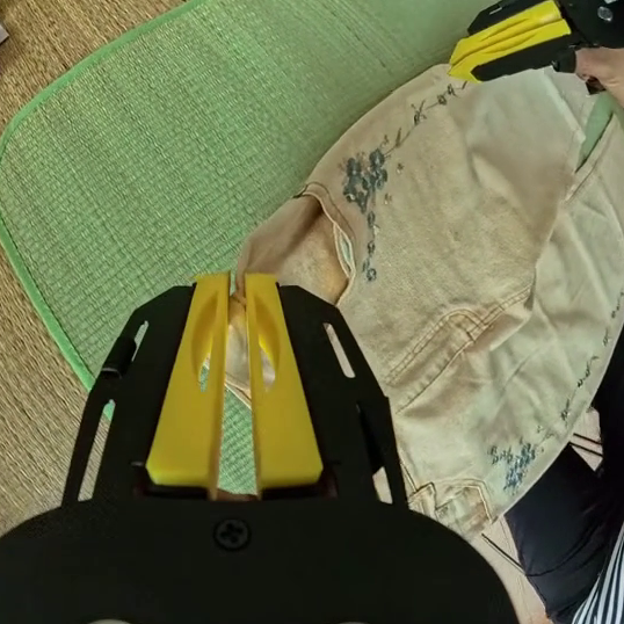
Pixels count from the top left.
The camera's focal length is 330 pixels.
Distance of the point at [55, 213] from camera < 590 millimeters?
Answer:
Yes.
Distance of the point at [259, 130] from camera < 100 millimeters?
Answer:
No.
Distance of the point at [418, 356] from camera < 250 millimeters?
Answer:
No.
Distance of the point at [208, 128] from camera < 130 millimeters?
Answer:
No.
